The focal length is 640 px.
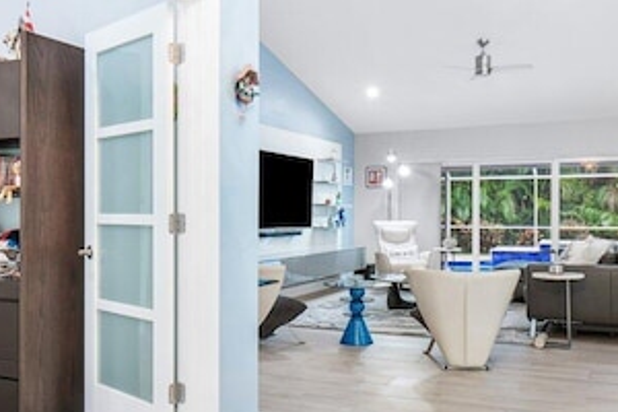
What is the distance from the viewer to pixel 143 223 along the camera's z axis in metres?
2.90

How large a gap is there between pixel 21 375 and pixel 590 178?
29.0 ft

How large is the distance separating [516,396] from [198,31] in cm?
275

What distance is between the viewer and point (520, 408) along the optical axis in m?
3.53

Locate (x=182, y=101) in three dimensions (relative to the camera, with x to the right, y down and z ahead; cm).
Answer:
(-53, -43, 273)

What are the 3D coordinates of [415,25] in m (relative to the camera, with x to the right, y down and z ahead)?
(1.21, -2.02, 7.30)

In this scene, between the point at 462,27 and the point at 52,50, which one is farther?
the point at 462,27

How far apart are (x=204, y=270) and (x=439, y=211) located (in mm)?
8500

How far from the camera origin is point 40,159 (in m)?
3.20

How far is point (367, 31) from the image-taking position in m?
7.60

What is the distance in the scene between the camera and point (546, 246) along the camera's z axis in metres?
9.68

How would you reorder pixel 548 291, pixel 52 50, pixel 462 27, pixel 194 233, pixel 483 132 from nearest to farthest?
1. pixel 194 233
2. pixel 52 50
3. pixel 548 291
4. pixel 462 27
5. pixel 483 132

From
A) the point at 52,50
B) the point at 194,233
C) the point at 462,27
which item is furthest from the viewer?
the point at 462,27

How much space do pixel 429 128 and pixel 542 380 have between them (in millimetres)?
6797

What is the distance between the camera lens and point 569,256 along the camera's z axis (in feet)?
23.5

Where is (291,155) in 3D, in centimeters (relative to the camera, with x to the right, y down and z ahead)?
(-23, -67, 870)

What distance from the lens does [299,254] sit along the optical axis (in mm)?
8855

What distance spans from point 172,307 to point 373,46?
589cm

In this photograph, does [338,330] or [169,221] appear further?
[338,330]

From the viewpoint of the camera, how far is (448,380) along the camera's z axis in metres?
4.15

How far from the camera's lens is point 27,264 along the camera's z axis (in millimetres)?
3097

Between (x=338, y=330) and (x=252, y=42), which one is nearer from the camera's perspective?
(x=252, y=42)

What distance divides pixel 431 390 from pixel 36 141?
2677mm
